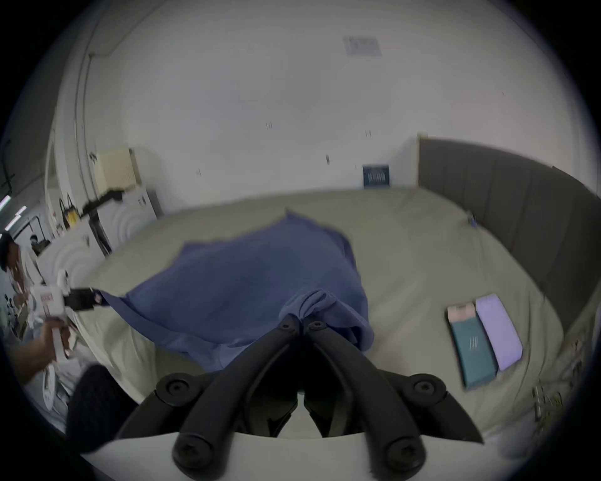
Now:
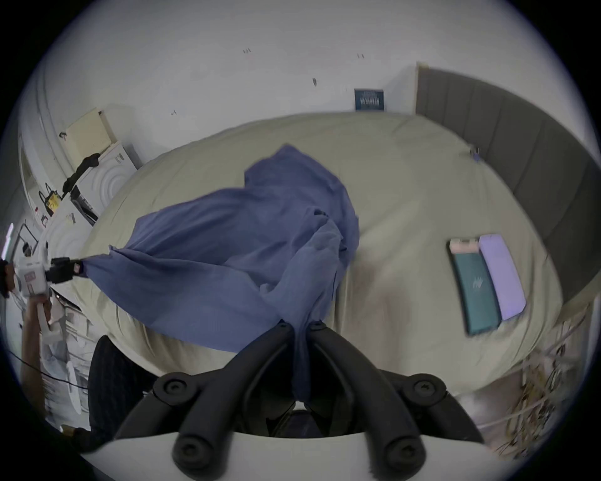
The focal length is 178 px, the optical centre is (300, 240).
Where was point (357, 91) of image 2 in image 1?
[365, 168]
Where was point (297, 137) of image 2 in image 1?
[311, 215]
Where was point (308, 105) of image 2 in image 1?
[320, 181]
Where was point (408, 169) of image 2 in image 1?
[410, 246]
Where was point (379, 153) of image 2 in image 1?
[385, 232]
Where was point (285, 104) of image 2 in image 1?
[300, 179]
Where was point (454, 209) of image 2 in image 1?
[452, 279]
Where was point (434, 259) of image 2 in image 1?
[433, 328]
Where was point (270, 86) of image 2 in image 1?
[287, 161]
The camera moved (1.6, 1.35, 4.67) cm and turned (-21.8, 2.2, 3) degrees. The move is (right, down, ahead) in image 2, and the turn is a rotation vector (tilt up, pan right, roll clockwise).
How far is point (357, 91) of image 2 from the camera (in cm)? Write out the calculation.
In image 1: (365, 168)
Lens distortion: too large to triangulate
Depth ≈ 75.2 cm
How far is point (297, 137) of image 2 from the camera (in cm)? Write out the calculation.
In image 1: (311, 215)
Lens distortion: too large to triangulate
Depth ≈ 56.5 cm
